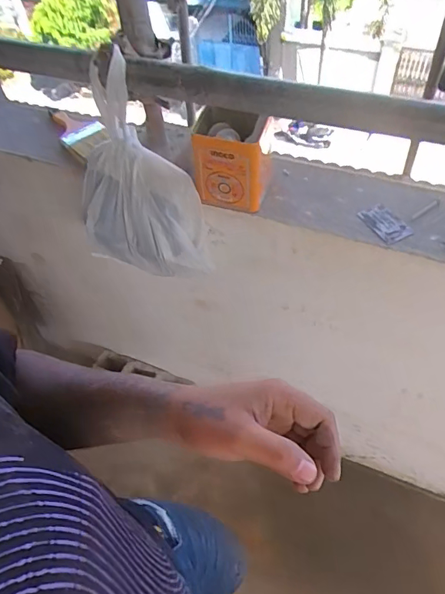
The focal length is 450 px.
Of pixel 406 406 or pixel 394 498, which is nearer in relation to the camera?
pixel 406 406

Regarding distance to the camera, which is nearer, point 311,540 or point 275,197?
point 275,197

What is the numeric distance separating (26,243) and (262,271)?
2.759 ft

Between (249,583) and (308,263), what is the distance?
3.266ft

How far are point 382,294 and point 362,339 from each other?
6.51 inches

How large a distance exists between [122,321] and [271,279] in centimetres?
71.2

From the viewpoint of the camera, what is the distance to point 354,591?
4.079 ft

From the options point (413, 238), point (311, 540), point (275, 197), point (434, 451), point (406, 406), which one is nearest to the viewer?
point (413, 238)

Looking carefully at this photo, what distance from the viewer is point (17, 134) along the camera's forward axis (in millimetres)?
1054

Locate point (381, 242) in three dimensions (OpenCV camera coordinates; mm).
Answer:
(259, -89, 742)

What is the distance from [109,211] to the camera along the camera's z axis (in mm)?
843

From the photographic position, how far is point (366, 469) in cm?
140.2

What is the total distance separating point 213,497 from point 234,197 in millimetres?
1026

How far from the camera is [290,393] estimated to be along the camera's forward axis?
14.25 inches

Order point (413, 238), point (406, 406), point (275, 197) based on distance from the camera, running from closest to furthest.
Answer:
point (413, 238), point (275, 197), point (406, 406)

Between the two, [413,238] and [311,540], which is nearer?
[413,238]

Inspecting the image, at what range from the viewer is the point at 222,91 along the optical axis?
0.616 meters

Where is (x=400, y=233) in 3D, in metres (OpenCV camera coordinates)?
(0.292, -0.105, 0.744)

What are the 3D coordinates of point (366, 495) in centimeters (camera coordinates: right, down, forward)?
(42.8, 59.1, 135.2)

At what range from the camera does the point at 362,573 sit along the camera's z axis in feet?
4.149

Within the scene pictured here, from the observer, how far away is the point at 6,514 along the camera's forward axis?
25.4 centimetres

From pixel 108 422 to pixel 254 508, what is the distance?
1136mm

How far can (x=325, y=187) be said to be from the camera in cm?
81.0
